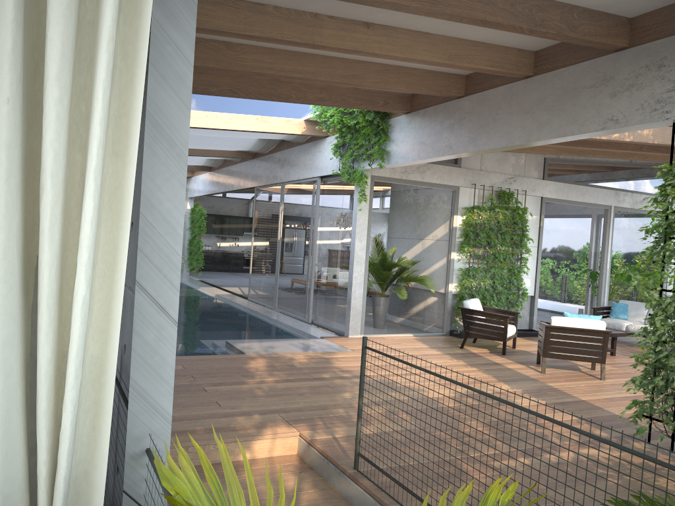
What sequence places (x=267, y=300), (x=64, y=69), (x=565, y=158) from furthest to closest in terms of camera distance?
(x=267, y=300) > (x=565, y=158) > (x=64, y=69)

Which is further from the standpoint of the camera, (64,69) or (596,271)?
(596,271)

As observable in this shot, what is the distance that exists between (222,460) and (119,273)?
975 millimetres

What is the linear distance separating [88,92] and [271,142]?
11.3 meters

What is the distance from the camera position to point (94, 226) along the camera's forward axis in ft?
5.28

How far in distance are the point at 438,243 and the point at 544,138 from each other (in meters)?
4.43

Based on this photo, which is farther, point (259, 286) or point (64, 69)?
point (259, 286)

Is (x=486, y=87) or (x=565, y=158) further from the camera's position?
(x=565, y=158)

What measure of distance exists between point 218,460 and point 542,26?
4.23 metres

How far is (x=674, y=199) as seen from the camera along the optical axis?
4.66 m

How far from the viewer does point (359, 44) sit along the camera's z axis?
5.21 meters

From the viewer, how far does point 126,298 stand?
302cm

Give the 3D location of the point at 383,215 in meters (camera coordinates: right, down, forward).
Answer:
(0.76, -0.63, 9.70)

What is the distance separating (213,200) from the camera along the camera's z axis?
23.7 meters

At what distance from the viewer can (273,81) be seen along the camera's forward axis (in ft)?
23.9

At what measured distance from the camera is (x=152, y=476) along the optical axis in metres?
1.87

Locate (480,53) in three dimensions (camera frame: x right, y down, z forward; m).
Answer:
(1.43, -1.99, 5.82)

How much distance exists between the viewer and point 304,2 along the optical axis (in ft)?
15.6

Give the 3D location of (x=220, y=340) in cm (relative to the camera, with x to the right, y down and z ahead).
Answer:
(-178, 134, 887)

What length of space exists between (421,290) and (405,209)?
1440 mm

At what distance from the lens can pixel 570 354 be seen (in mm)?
7609

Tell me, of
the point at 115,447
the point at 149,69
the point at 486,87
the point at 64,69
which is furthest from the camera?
the point at 486,87

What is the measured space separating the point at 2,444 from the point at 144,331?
48 centimetres
